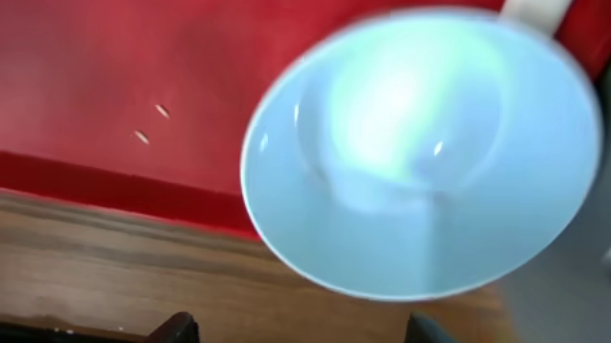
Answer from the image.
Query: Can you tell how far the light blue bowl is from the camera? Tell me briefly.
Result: Approximately 19.3 cm.
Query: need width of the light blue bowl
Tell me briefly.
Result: Close to 11.7 cm.
